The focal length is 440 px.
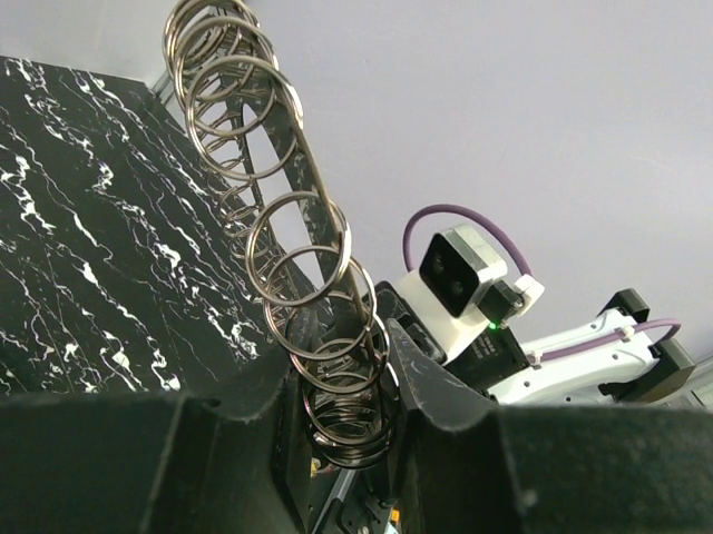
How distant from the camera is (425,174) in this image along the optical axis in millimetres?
780

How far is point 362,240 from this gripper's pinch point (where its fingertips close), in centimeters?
69.9

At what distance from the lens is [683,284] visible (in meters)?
0.71

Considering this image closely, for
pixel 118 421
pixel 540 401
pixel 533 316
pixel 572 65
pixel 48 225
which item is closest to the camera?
pixel 118 421

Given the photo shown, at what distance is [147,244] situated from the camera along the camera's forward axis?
0.58 m

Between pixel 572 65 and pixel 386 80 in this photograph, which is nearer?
pixel 572 65

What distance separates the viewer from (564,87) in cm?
68.3

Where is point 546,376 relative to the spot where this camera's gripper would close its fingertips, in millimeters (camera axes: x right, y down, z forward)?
(172, 76, 241)

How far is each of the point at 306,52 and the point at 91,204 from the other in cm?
46.0

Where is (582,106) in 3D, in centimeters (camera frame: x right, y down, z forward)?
(35.6, -26.2, 68.3)

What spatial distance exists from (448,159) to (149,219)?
1.619 feet

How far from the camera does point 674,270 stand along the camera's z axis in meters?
0.71

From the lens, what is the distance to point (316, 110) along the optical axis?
0.80 metres

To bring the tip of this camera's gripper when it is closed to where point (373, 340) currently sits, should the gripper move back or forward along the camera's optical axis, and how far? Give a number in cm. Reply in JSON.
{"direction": "back", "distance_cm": 3.6}

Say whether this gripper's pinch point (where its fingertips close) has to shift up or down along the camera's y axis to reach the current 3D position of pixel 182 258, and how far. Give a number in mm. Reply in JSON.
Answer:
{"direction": "up", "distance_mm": 37}

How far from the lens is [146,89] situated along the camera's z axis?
2.683 ft

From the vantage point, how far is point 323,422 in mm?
109

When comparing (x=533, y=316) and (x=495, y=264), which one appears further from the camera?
(x=533, y=316)

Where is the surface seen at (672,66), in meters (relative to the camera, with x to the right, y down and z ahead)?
(0.466, -0.304, 0.637)

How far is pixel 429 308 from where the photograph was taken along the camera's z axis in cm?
25.9

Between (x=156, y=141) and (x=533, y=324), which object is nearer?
(x=156, y=141)

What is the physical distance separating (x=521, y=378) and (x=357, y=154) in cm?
54.2

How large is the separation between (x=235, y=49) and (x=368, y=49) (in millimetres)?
720

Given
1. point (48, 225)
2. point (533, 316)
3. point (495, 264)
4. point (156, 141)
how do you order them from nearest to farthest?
point (495, 264), point (48, 225), point (156, 141), point (533, 316)

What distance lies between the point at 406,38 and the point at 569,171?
0.35 metres

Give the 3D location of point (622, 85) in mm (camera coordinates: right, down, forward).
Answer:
(407, -287, 661)

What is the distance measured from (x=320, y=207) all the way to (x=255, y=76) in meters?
0.04
